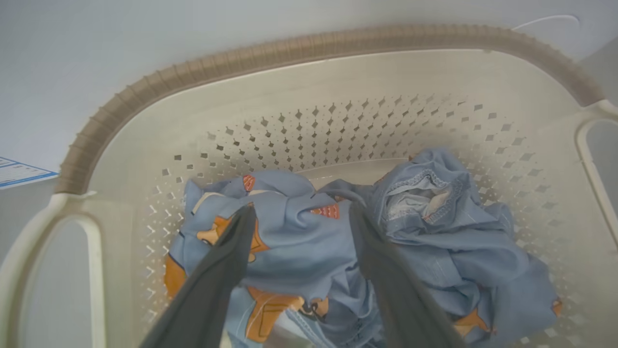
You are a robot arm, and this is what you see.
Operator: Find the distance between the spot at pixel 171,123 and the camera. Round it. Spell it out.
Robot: Thirteen centimetres
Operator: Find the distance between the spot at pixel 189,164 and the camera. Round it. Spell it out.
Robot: Sixteen centimetres
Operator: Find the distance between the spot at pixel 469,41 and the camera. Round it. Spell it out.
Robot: Fourteen centimetres
